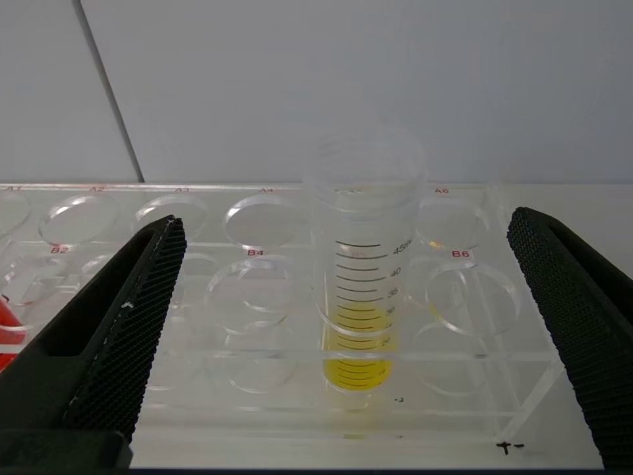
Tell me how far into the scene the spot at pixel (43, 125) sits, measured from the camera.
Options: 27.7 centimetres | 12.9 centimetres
27.7 centimetres
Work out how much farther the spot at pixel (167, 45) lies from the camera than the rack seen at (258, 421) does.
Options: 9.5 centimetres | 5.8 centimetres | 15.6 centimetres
5.8 centimetres
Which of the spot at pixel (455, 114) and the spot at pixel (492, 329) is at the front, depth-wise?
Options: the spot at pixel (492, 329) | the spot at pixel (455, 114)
the spot at pixel (492, 329)
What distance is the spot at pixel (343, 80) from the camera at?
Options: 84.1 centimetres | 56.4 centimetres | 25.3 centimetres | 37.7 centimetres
25.3 centimetres
